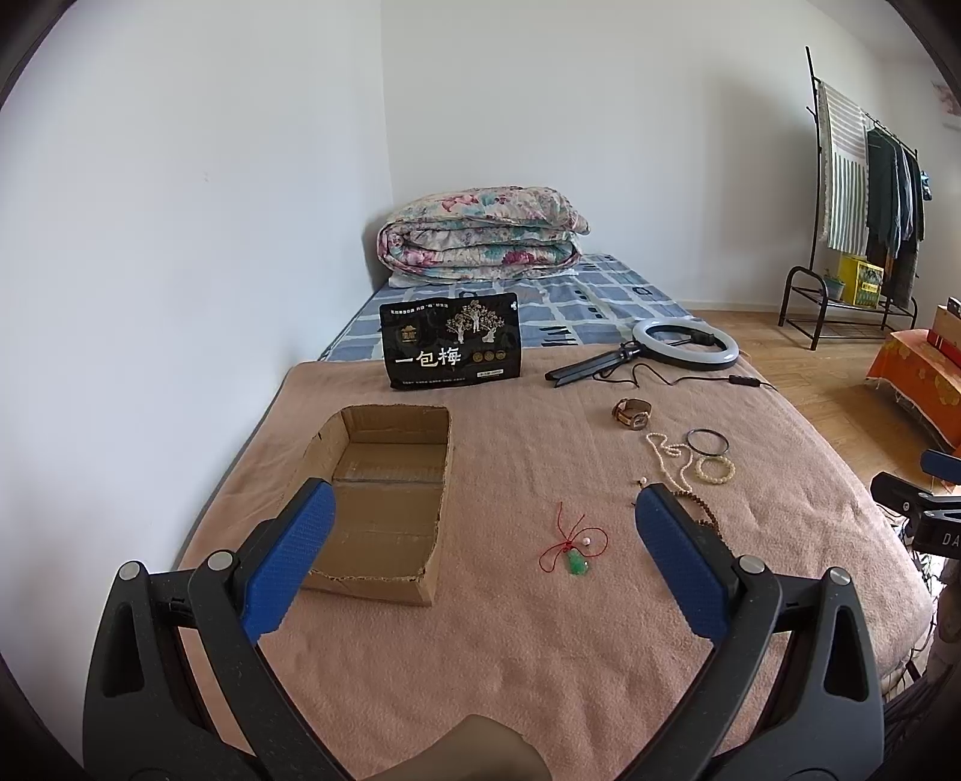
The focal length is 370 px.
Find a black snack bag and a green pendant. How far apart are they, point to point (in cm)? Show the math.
Black snack bag: pixel (438, 343), depth ≈ 62.2 cm
Green pendant: pixel (578, 565), depth ≈ 33.1 cm
Gap across the image ≈ 30.1 cm
Depth gap = 62.2 - 33.1 = 29.1 cm
Straight-line distance = √(gap across the image² + depth gap²) = √(30.1² + 29.1²) = 41.9 cm
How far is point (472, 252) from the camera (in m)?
1.234
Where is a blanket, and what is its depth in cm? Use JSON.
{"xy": [485, 231], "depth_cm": 120.2}
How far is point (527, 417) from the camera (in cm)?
56.1
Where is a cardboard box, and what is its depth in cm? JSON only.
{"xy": [385, 459], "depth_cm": 48.3}
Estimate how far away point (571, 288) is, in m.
1.167
